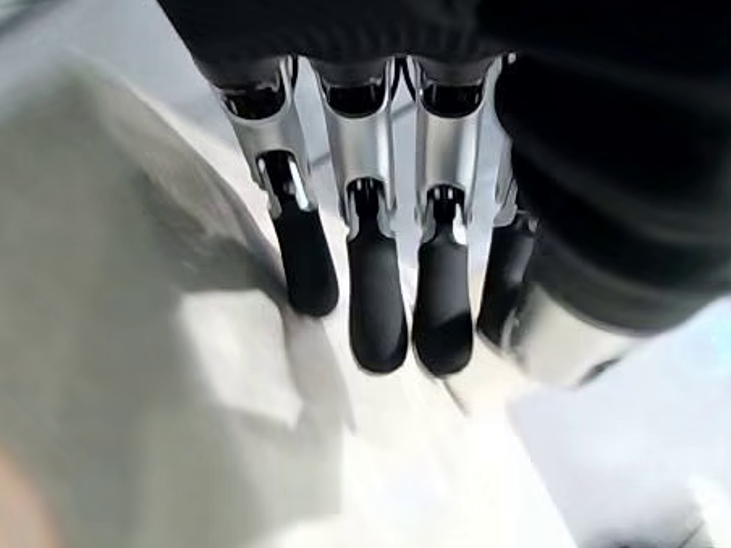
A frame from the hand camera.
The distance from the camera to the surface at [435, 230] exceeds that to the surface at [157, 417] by 4.0 cm.
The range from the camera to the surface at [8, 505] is 8.5 cm.
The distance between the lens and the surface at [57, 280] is 9.6 cm.
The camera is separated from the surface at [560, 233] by 7.2 cm.
